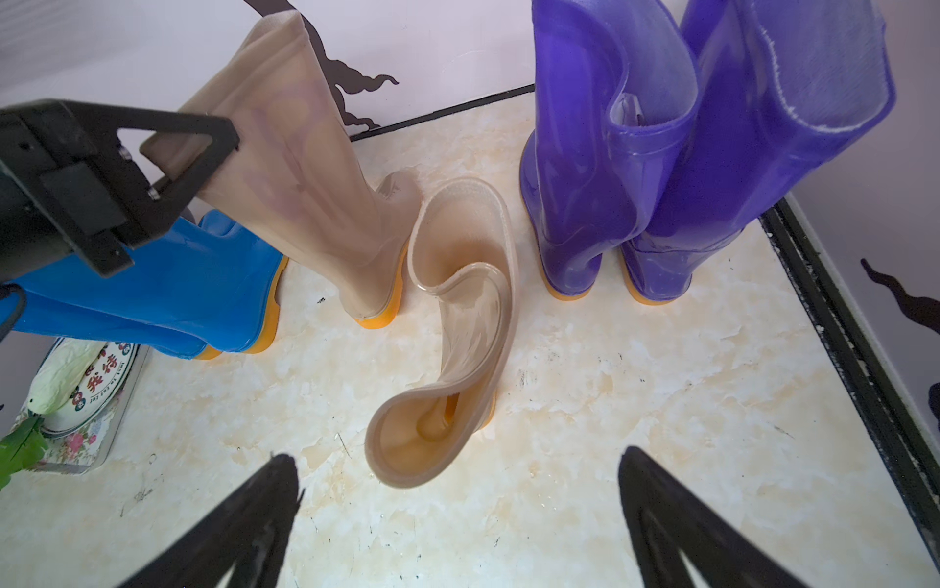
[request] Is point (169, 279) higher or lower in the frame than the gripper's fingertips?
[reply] Higher.
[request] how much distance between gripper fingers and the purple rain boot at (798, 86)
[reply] 203 millimeters.
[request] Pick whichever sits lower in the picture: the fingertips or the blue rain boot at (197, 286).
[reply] The fingertips.
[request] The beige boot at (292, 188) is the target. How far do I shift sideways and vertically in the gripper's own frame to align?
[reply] Left 135 millimeters, then up 32 millimeters.
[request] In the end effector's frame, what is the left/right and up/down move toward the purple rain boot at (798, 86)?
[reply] Right 148 millimeters, then up 95 millimeters.
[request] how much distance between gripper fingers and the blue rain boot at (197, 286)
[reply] 422 millimeters.
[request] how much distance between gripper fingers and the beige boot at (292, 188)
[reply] 246 millimeters.
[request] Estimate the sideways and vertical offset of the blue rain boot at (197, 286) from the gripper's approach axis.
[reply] Left 307 millimeters, then down 88 millimeters.
